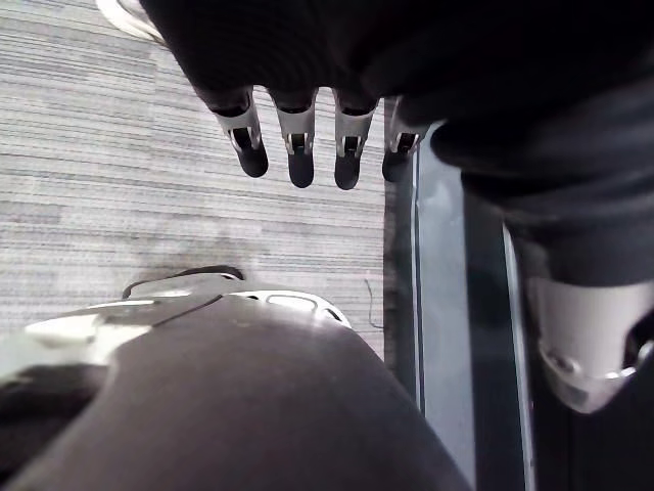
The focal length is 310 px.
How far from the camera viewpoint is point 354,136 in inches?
5.62

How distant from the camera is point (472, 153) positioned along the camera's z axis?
70 mm

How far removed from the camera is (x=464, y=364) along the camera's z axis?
52.5cm

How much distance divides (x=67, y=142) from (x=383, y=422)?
655 millimetres

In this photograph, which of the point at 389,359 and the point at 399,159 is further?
the point at 389,359

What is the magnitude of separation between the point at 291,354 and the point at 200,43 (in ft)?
0.329

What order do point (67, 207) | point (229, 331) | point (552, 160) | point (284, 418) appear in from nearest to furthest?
point (552, 160), point (284, 418), point (229, 331), point (67, 207)

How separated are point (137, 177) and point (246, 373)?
0.550 metres

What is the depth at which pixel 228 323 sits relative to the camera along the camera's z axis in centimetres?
13.9

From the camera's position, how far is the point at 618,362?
81 mm

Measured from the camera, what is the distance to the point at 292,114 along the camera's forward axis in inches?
5.01

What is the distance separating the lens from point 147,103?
1.780 ft

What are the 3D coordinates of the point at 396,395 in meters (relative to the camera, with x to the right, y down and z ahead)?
(0.019, 0.045, 0.100)

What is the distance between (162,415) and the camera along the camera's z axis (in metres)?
0.088

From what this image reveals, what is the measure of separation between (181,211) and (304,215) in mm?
218

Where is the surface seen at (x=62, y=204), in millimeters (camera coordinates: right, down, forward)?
(-439, -81, 497)

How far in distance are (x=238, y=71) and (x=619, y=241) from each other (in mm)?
94

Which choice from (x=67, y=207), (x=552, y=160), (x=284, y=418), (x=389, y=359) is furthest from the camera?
(x=389, y=359)

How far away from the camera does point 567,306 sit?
79mm

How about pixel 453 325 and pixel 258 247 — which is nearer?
pixel 453 325

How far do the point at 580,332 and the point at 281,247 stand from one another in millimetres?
539

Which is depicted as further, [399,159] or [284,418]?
[399,159]

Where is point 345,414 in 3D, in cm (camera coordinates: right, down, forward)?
(0.3, 4.8, 9.4)
